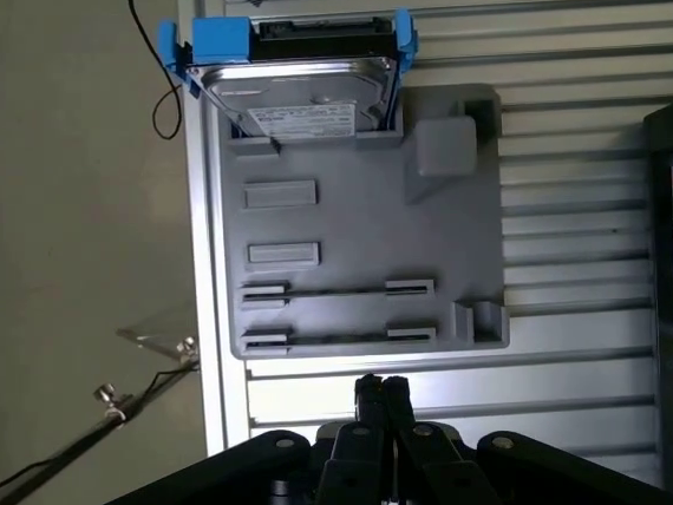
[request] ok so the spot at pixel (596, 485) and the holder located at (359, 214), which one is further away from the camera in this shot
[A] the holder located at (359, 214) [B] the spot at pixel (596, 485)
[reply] [A] the holder located at (359, 214)
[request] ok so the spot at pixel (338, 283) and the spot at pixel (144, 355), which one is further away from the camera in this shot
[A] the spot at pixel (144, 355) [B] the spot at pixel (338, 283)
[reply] [A] the spot at pixel (144, 355)
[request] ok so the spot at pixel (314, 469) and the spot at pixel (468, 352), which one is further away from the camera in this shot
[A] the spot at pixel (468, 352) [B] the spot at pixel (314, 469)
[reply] [A] the spot at pixel (468, 352)
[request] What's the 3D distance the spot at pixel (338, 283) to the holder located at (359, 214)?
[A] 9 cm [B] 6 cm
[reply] [B] 6 cm
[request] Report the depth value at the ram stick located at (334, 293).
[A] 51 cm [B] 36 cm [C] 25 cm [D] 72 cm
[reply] [B] 36 cm
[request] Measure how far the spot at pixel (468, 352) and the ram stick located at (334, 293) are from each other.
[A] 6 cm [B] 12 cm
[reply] [B] 12 cm
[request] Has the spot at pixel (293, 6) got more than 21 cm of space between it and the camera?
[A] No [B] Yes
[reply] [B] Yes
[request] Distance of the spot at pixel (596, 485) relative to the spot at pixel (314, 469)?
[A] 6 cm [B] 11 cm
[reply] [A] 6 cm
